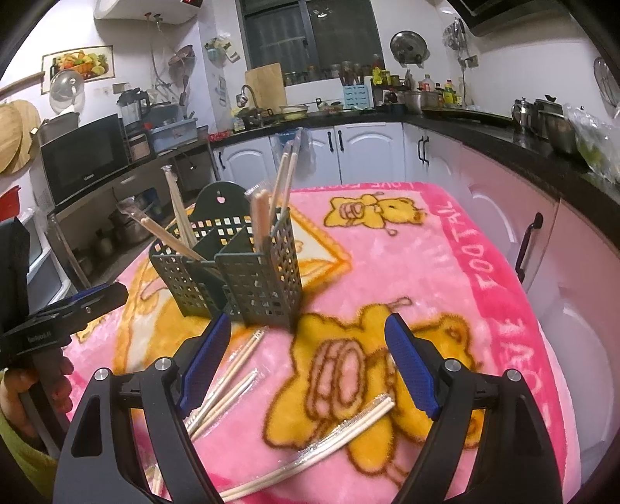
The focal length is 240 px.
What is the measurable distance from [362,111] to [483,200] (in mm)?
1247

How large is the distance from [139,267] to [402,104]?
65.79 inches

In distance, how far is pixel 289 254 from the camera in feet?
0.872

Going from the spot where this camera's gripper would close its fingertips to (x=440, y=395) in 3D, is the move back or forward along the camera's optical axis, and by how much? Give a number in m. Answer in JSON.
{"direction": "back", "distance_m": 0.069}

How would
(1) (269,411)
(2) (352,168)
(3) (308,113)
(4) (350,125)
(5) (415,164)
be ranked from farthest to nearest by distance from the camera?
(3) (308,113) > (2) (352,168) > (4) (350,125) > (5) (415,164) > (1) (269,411)

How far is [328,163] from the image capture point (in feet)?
4.578

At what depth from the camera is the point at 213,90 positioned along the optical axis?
1488mm

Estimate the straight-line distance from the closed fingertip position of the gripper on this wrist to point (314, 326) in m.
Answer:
0.144

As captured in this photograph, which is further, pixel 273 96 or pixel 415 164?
pixel 273 96

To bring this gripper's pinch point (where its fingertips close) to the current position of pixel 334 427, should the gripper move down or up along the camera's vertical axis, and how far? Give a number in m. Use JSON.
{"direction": "down", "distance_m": 0.112}

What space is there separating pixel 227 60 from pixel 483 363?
2.402 meters

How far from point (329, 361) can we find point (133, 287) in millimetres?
432

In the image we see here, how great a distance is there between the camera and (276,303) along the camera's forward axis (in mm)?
253

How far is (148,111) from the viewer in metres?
0.882

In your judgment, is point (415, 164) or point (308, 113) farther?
point (308, 113)

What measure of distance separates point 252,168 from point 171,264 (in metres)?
1.392

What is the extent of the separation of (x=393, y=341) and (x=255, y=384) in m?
0.170

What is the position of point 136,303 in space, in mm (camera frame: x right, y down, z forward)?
(-319, 90, 353)

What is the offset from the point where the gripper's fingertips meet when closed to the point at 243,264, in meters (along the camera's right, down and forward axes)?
(-0.064, -0.027, 0.096)

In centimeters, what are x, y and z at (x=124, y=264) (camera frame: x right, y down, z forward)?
(-82.4, 4.2, 83.7)

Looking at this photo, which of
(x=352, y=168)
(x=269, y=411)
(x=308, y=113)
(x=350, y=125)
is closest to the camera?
(x=269, y=411)

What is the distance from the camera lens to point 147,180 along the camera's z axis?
4.258 feet

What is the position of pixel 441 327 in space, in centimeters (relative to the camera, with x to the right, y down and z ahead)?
(14.7, 7.9, 22.4)

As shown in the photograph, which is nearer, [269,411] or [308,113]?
[269,411]

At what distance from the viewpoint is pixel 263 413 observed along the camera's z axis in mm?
185

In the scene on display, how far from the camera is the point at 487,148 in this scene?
0.335 m

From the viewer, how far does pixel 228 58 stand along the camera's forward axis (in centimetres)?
146.2
